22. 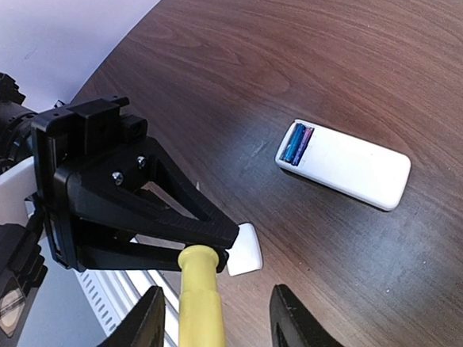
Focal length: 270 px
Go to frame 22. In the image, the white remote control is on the right.
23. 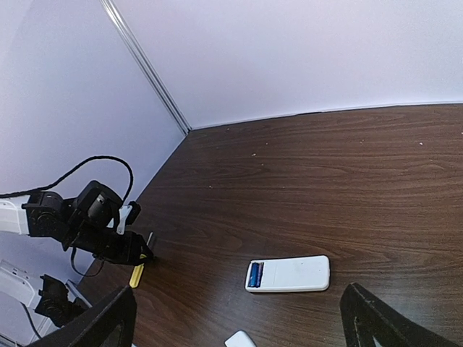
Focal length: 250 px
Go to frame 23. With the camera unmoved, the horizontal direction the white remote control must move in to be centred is left.
